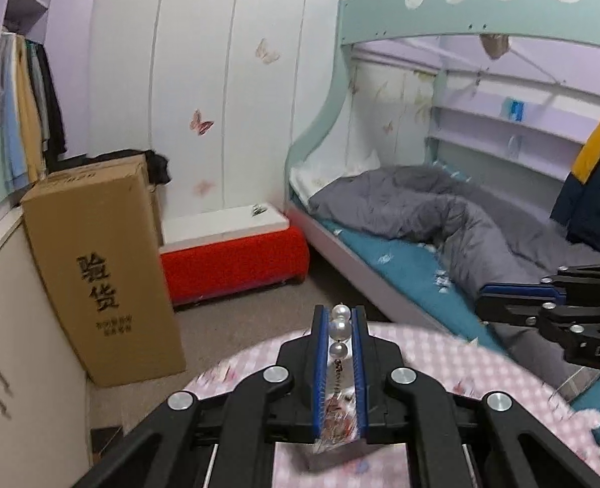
How far is the tall cardboard box at x=101, y=270 from me, looking through this camera? Measure in cm. Reply in plain English.
The camera is separated from the tall cardboard box at x=101, y=270 by 87.4 cm.
Where along the depth axis is the grey duvet at x=438, y=220, counting from the camera? Measure in cm. Reply in plain English.
By my estimate, the grey duvet at x=438, y=220 is 121.2 cm from the camera.
How long would a straight line from the grey duvet at x=438, y=220 to the tall cardboard box at x=101, y=270 be? Measure in cm. Reply in plain English.
The distance separating the grey duvet at x=438, y=220 and the tall cardboard box at x=101, y=270 is roughly 129.7 cm.
What's the distance from my viewpoint to the red bench at x=237, y=265? Measure in cm. Reply in plain English.
Seen from the camera, the red bench at x=237, y=265 lies at a depth of 150.6 cm.
Next, the distance between the red bench at x=237, y=265 and the surface at x=331, y=209. Measure in cm. Reply in plain English.
Straight-line distance, the red bench at x=237, y=265 to the surface at x=331, y=209: 53.4 cm.
How far away does the surface at x=521, y=181 sit from the point where this was shot? Measure in cm. Reply in plain English.
From the viewpoint of this photo, the surface at x=521, y=181 is 153.9 cm away.
From where this photo was taken, how far away is the surface at x=144, y=183? Measure in cm. Reply in plain English.
Along the camera's viewing axis, the surface at x=144, y=183 is 96.5 cm out.
